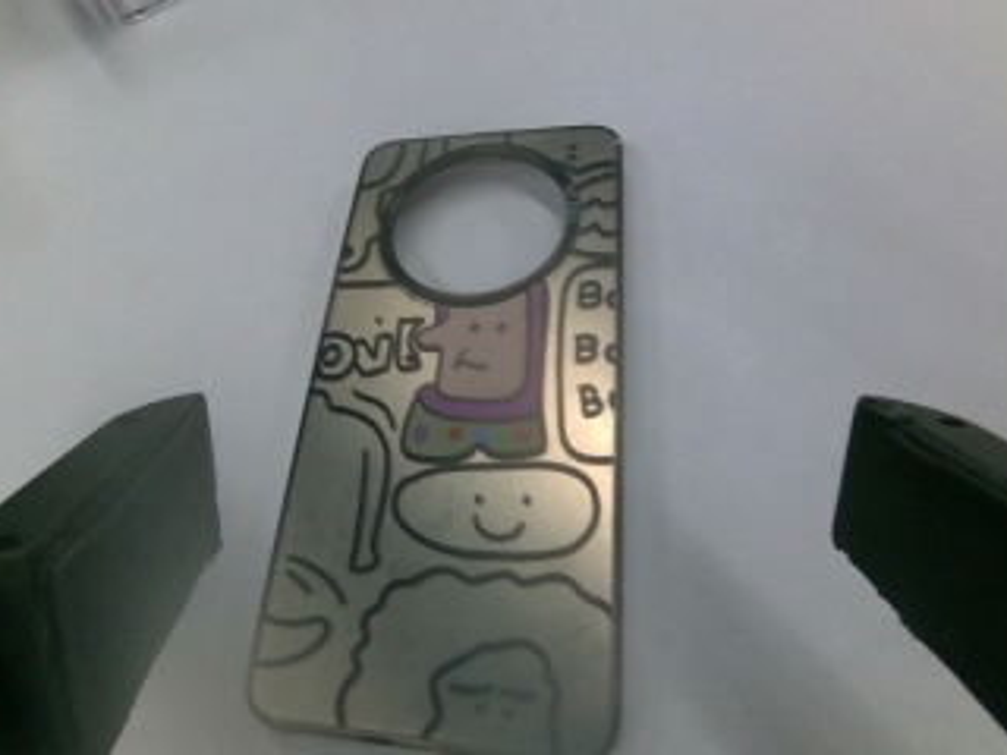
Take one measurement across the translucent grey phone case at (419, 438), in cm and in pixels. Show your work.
Physical size ≈ 7.8 cm
Edges: (301, 438), (619, 440)
Size in pixels = √((619 - 301)² + (440 - 438)²) = 318 px
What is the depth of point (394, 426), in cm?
17.0
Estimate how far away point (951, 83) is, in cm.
19.1
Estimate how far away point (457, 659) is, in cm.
14.5
